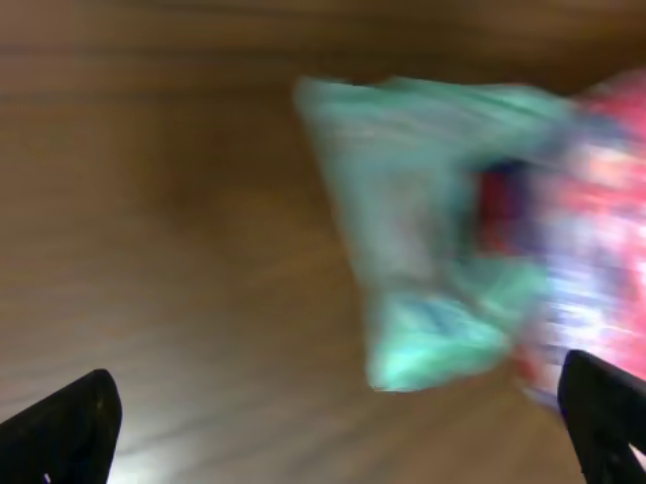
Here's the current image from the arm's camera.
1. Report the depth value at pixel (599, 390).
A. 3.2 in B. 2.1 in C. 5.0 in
A. 3.2 in
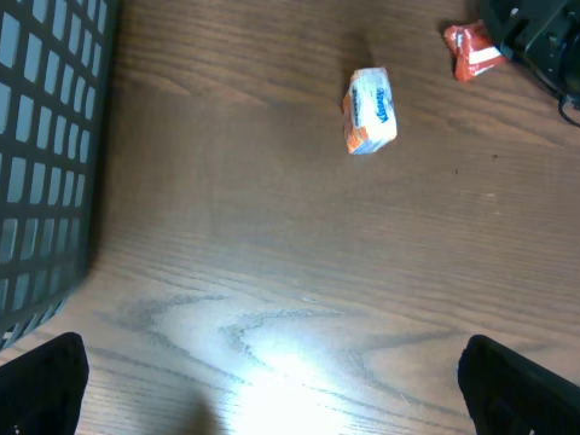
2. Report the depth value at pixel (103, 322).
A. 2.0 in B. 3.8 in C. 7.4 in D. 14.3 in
D. 14.3 in
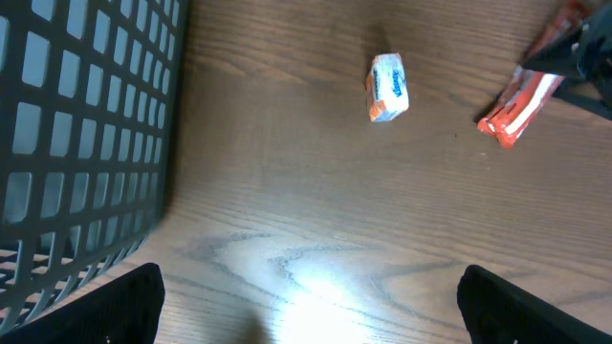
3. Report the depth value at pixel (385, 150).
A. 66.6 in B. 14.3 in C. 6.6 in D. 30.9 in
B. 14.3 in
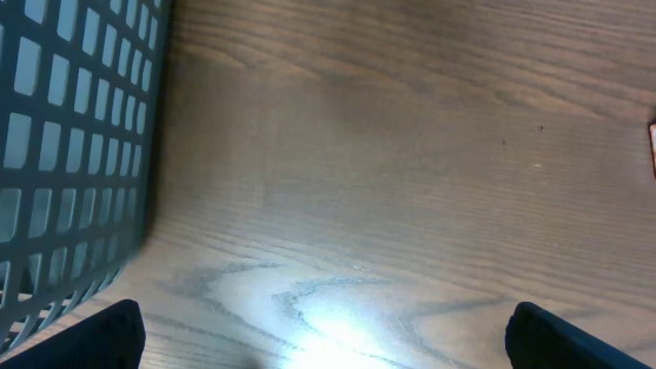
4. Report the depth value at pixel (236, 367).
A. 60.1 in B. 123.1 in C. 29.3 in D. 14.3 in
D. 14.3 in
